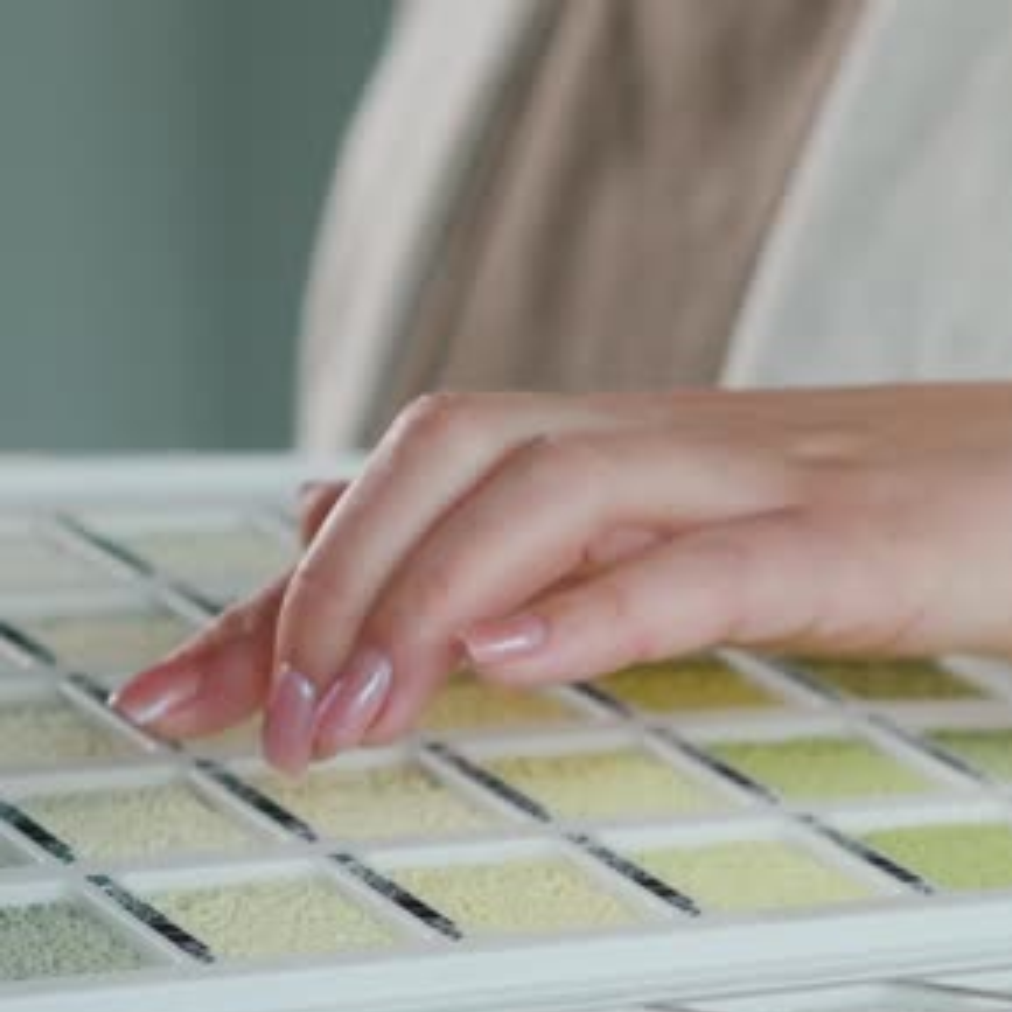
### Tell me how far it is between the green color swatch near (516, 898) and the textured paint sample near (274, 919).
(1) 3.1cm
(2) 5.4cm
1

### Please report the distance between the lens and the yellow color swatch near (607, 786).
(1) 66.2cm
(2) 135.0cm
1

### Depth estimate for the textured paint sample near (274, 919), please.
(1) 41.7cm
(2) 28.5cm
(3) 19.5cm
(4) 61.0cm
4

